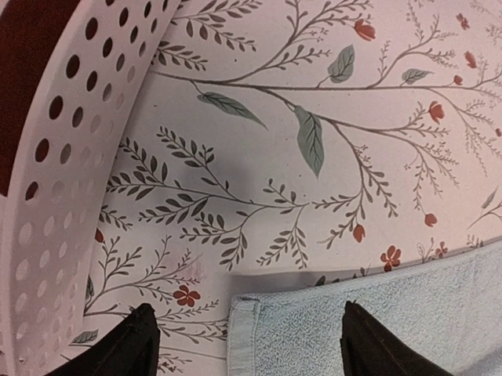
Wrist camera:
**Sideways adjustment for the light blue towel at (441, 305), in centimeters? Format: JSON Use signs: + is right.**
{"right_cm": 14.7}

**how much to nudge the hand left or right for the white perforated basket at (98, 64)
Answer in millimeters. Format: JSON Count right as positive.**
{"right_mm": -58}

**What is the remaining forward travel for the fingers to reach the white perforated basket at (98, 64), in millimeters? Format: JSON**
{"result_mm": 33}

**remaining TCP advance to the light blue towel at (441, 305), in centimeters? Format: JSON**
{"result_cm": 3.6}

